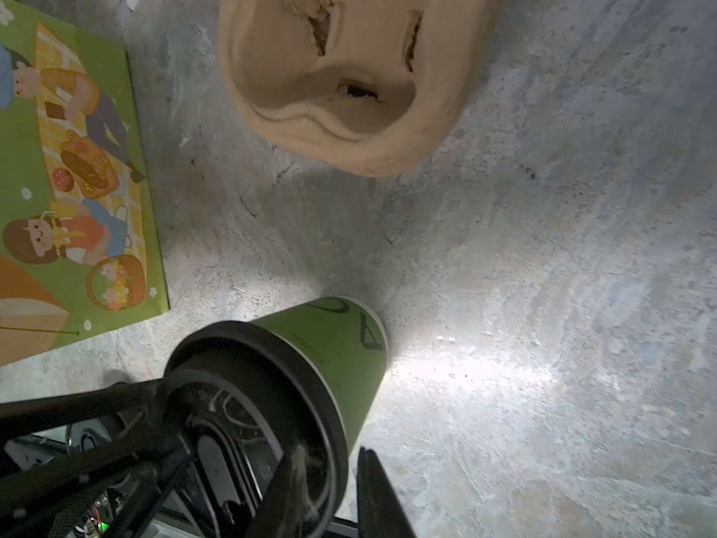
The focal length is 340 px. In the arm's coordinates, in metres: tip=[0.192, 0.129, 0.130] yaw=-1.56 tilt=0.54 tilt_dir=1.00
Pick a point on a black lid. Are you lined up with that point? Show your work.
Black lid: pixel (242, 375)
Where the gripper would land: (324, 469)
Error right in the image ≈ -0.038 m
Error up in the image ≈ 0.012 m
Image right, in the arm's axes = (cos(yaw), sin(yaw)) = (cos(-1.56), sin(-1.56)) = (0.011, -1.000)
Image up, in the arm's axes = (-sin(yaw), cos(yaw)) = (1.000, 0.011)
Move = error right × image right + error up × image up = -0.038 × (0.011, -1.000) + 0.012 × (1.000, 0.011) = (0.012, 0.038) m
New position = tip + move = (0.192, 0.129) + (0.012, 0.038) = (0.204, 0.167) m
Distance to move = √(0.012² + 0.038²) = 0.040 m
Lined up (within 0.02 m)? 0.040 ≥ 0.02, so no
